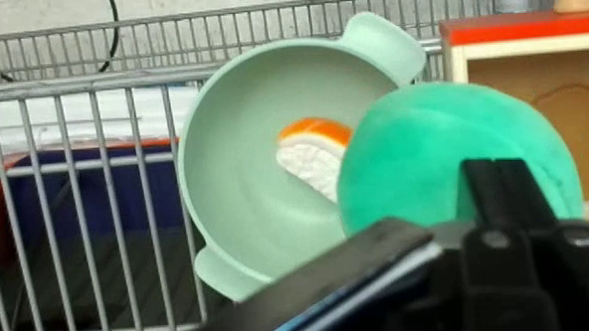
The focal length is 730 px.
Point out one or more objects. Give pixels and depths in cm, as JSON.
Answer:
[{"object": "pale-green bowl", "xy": [236, 124], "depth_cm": 36.6}]

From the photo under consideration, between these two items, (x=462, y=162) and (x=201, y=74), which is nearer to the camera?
(x=462, y=162)

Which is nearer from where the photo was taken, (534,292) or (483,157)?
(534,292)

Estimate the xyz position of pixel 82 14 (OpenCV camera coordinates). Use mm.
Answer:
(-315, -227, 1123)

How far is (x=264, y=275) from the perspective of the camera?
351mm

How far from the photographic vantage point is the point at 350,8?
0.94 metres

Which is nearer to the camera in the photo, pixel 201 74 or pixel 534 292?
pixel 534 292

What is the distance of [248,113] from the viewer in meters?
0.36

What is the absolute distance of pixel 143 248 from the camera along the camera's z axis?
0.77 metres

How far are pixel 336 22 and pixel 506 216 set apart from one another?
2.897ft

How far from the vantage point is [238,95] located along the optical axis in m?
0.35

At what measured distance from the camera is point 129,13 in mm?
1108

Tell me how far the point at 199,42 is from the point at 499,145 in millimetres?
943

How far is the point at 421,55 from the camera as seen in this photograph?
0.31m

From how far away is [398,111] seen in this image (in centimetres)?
18.4

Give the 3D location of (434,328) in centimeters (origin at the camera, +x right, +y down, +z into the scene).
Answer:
(2.4, 2.8, 12.2)

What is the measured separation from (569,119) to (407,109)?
0.18 meters

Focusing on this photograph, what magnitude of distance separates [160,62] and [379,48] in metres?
0.83
